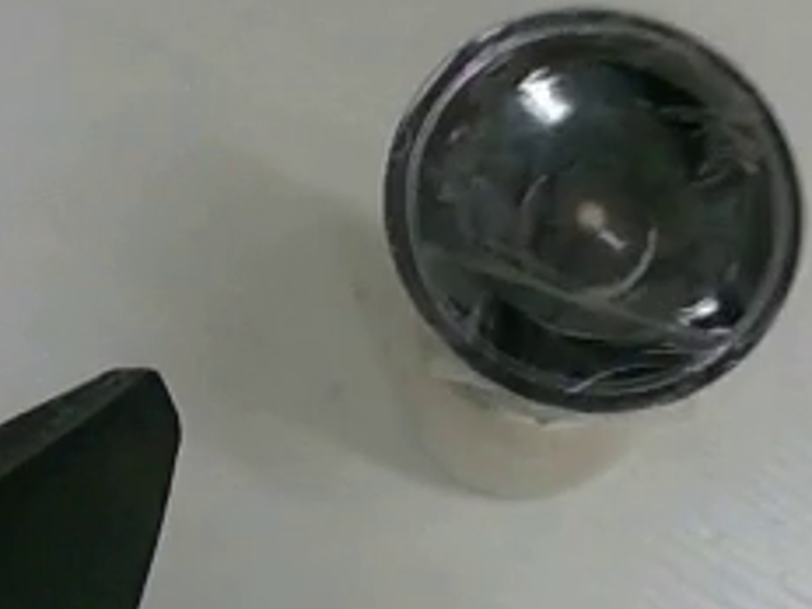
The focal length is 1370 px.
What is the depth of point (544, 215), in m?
0.199
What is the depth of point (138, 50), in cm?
33.5
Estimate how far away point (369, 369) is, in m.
0.321
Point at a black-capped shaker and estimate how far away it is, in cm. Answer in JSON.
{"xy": [589, 222], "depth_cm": 20.0}
